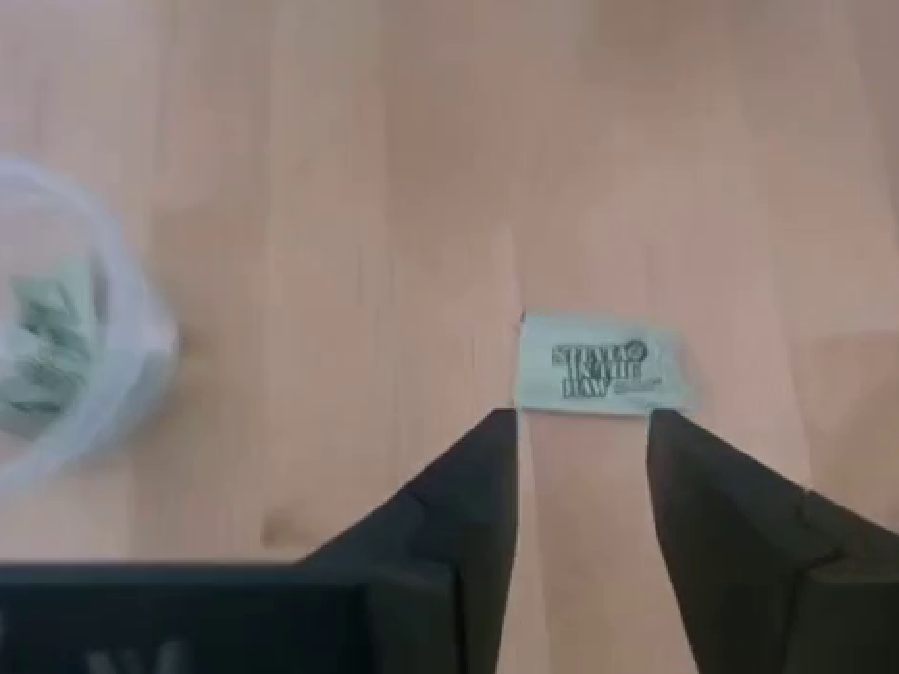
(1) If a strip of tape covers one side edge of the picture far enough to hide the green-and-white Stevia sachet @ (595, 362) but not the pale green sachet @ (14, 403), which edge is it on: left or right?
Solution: right
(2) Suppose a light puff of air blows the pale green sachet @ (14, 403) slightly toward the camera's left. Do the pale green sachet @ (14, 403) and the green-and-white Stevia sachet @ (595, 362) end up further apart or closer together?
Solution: further apart
